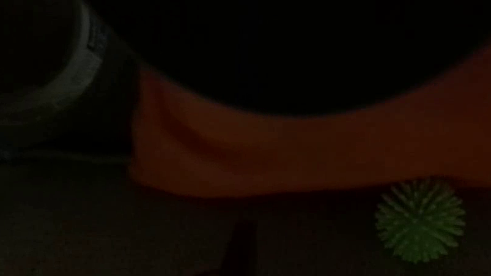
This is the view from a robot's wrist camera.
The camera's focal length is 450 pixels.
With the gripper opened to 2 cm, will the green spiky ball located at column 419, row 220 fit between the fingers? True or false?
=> False.
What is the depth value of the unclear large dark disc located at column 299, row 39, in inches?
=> 3.4 in.
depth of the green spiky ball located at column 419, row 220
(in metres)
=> 0.191 m.
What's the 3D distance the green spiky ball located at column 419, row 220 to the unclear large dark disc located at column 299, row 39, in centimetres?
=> 12.5 cm.
